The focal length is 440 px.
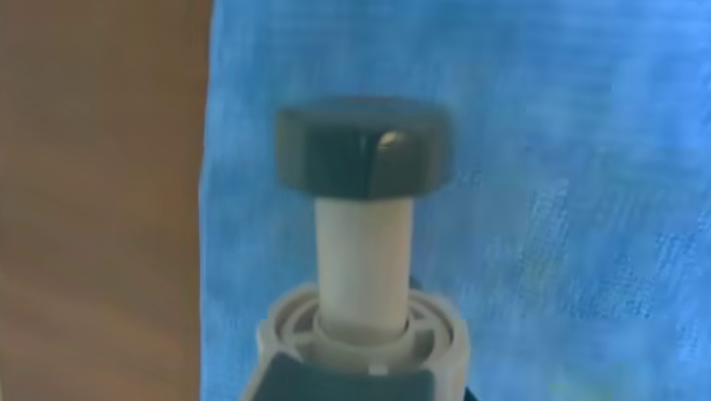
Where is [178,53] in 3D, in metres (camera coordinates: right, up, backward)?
(-0.096, 0.080, -0.237)

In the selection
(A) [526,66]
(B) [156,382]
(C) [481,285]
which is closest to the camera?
(A) [526,66]

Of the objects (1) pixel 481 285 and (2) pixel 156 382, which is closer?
(1) pixel 481 285

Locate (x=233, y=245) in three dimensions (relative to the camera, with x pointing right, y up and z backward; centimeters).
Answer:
(-7.0, -2.6, -24.7)

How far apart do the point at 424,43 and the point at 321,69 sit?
0.050 metres

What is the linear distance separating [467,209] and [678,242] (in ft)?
0.285

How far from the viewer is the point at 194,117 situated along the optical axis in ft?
0.789

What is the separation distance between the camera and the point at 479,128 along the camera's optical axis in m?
0.199

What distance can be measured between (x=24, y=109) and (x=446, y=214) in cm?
27.2

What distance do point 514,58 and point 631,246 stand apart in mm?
96

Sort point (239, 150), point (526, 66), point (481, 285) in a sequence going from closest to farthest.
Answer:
point (526, 66) → point (481, 285) → point (239, 150)

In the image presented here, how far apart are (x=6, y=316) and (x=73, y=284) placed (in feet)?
0.264

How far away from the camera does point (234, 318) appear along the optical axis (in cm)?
25.5

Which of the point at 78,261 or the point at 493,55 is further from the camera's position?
the point at 78,261

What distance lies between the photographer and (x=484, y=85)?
7.69 inches

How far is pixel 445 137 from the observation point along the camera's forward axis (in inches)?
7.99

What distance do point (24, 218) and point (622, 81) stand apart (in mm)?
359

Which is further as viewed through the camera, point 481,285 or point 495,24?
point 481,285

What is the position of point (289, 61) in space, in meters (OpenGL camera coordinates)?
(-0.033, 0.069, -0.219)

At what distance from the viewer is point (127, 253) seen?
271mm

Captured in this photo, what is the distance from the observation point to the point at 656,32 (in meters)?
0.174

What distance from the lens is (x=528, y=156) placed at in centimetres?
19.5

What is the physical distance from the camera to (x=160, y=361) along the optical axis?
279 mm
